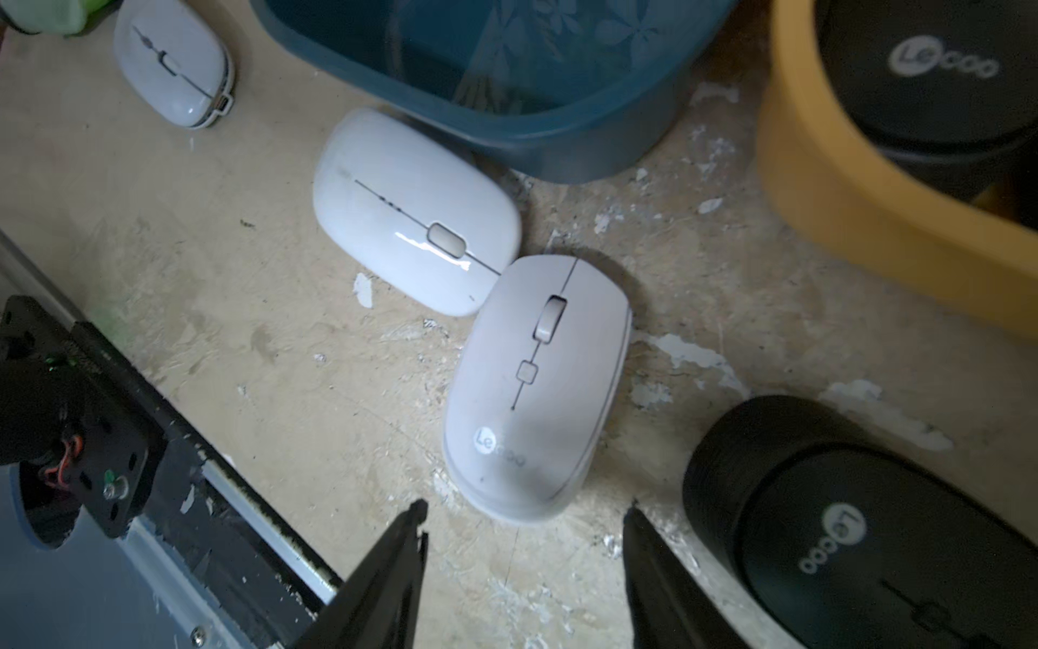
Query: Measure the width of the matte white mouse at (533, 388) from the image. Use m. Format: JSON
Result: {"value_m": 0.06}
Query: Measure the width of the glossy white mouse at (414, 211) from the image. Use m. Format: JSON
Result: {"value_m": 0.06}
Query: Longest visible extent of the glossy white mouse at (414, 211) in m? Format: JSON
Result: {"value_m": 0.09}
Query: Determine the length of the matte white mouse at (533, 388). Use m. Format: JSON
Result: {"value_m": 0.09}
